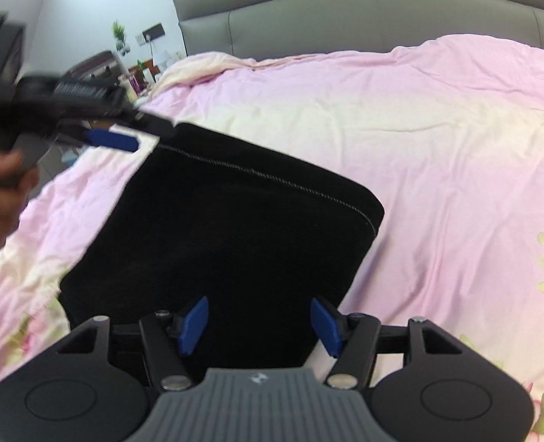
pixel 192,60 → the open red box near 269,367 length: Not found.
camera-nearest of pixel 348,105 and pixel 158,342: Pixel 158,342.
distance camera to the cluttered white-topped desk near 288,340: Not in this picture.
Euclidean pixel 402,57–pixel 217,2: 90.3 centimetres.
